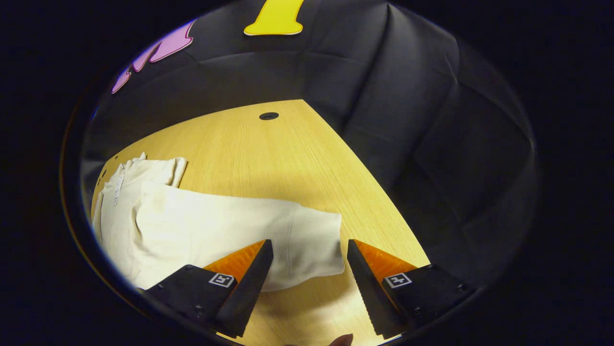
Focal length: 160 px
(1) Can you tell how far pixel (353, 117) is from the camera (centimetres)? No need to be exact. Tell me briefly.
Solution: Measured from the camera, pixel (353, 117) is 51 centimetres away.
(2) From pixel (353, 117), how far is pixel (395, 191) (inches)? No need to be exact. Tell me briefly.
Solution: The distance of pixel (353, 117) from pixel (395, 191) is about 14 inches.
